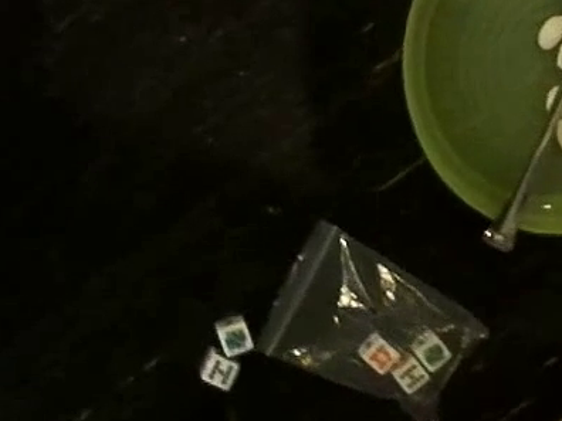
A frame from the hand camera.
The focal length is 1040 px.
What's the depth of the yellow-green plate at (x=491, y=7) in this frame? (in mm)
564 millimeters

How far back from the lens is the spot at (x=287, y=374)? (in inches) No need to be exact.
23 inches

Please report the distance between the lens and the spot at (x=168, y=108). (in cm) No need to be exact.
55 centimeters

